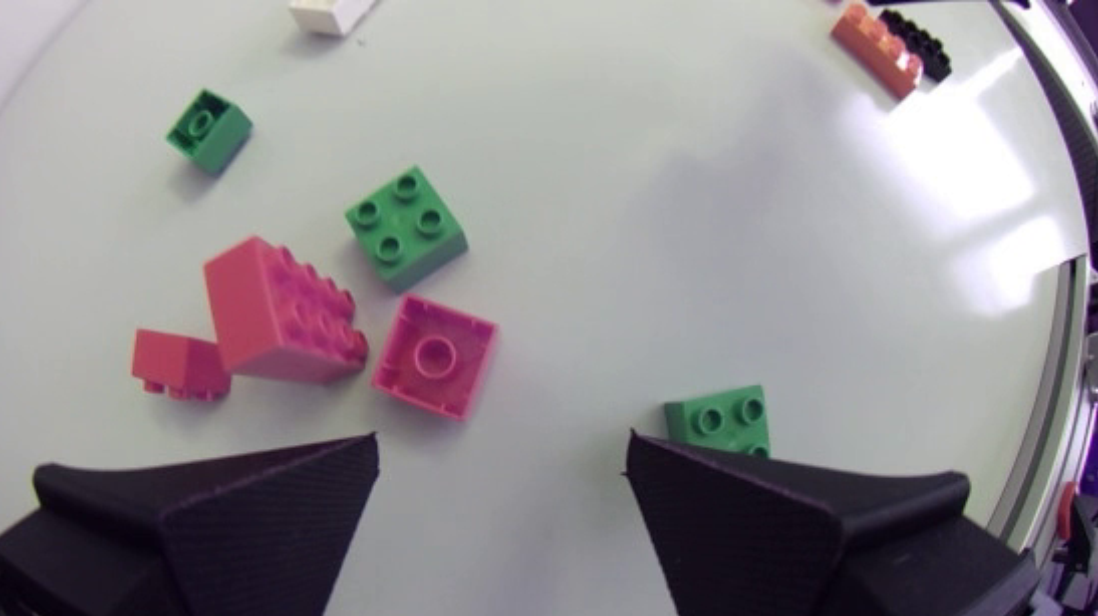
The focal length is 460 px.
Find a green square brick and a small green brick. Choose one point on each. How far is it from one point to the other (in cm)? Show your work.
Green square brick: pixel (209, 131), depth ~ 16.3 cm
Small green brick: pixel (410, 237), depth ~ 14.8 cm
Offset in the image plane ~ 11.8 cm
Depth offset = 16.3 - 14.8 = 1.5 cm
Total distance = sqrt(offset in the image plane**2 + depth offset**2) = sqrt(11.8**2 + 1.5**2) = 11.9 cm
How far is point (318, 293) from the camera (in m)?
0.13
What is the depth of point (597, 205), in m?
0.17
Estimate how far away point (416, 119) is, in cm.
17.6
